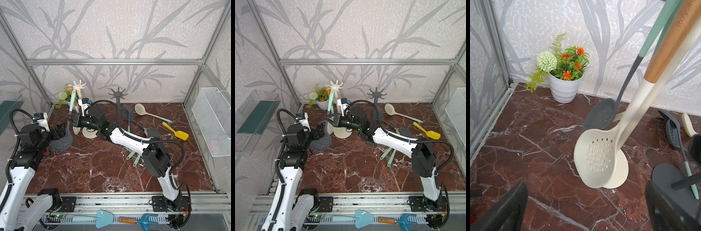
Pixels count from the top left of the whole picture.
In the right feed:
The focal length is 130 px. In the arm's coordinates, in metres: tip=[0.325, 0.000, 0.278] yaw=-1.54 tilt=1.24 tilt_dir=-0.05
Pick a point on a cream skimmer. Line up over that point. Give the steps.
Cream skimmer: pixel (595, 157)
Spot straight below the gripper: (559, 228)
Gap right in the image ≈ 0.052 m
Gap up in the image ≈ 0.099 m
Image right, in the arm's axes = (cos(yaw), sin(yaw)) = (cos(-1.54), sin(-1.54)) = (0.031, -1.000)
Image up, in the arm's axes = (-sin(yaw), cos(yaw)) = (1.000, 0.031)
Move = gap right * image right + gap up * image up = 0.052 * (0.031, -1.000) + 0.099 * (1.000, 0.031) = (0.101, -0.049) m
Goal = tip + move = (0.325, 0.000) + (0.101, -0.049) = (0.426, -0.049) m
Length of the move = sqrt(0.101^2 + (-0.049)^2) = 0.112 m
Already lined up (within 0.02 m)? 0.112 >= 0.02, so no
